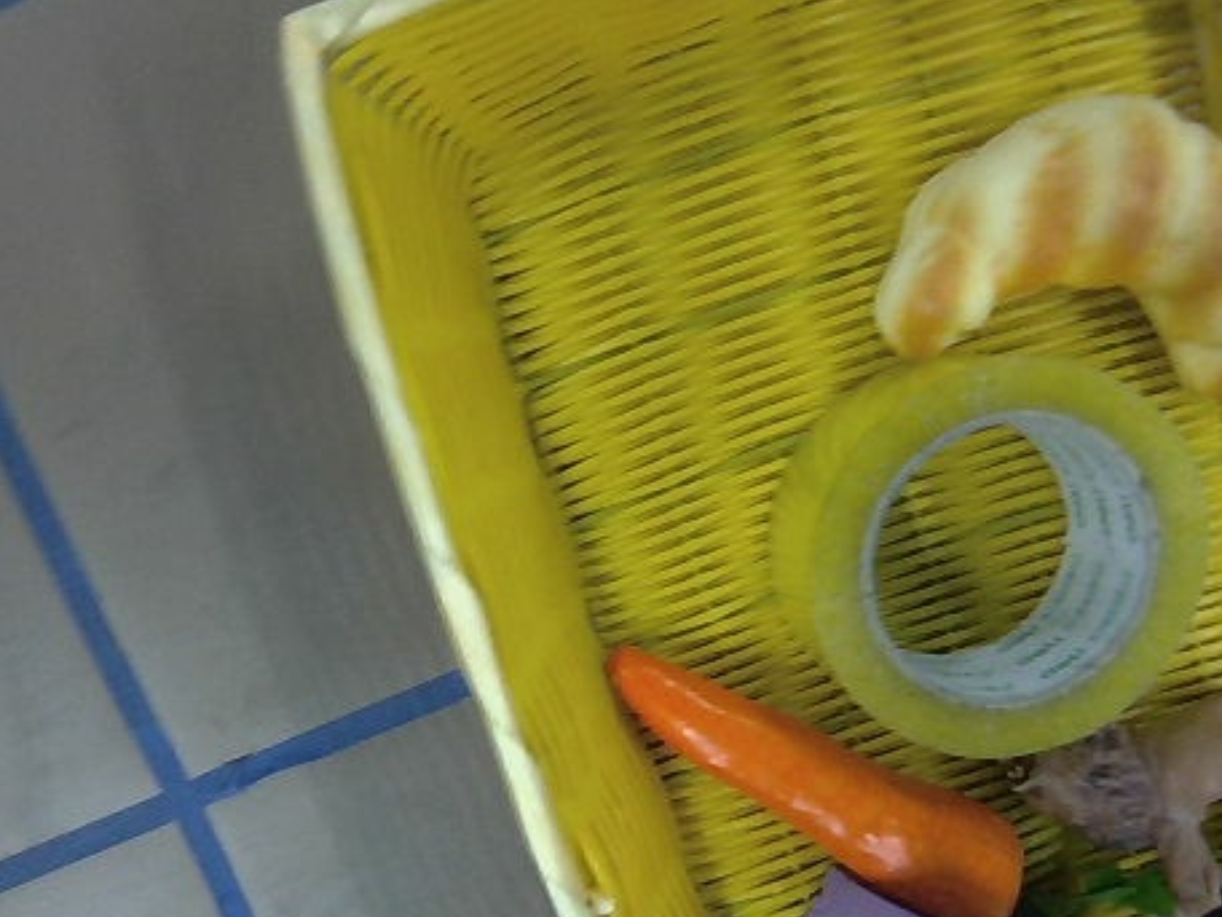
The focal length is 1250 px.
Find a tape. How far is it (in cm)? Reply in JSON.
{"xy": [1025, 693], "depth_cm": 34.8}
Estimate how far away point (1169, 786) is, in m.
0.367
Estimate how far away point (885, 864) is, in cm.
36.7
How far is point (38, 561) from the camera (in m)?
0.380
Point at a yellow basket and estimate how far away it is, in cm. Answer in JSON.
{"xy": [612, 178], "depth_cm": 36.0}
